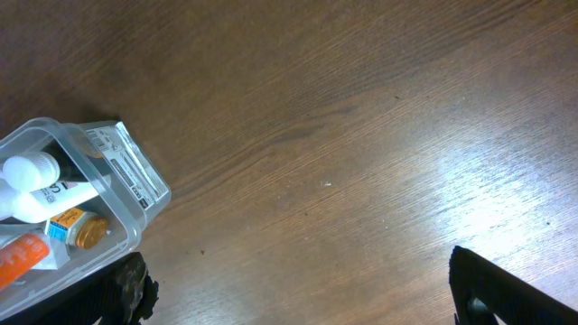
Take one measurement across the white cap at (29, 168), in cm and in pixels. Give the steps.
True size ≈ 3.0 cm
Endpoints: (25, 152), (36, 189)
Size in pixels = √((36 − 25)² + (189 − 152)²) = 39 px
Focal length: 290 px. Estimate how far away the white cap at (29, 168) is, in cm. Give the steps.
Distance = focal length × true size ÷ size in pixels = 290 × 3.0 ÷ 39 = 22.3 cm
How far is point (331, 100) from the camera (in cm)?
30.6
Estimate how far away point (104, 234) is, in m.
0.364
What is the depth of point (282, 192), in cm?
33.7
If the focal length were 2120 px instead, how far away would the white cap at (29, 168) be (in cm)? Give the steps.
Distance = focal length × true size ÷ size in pixels = 2120 × 3.0 ÷ 39 = 163.1 cm
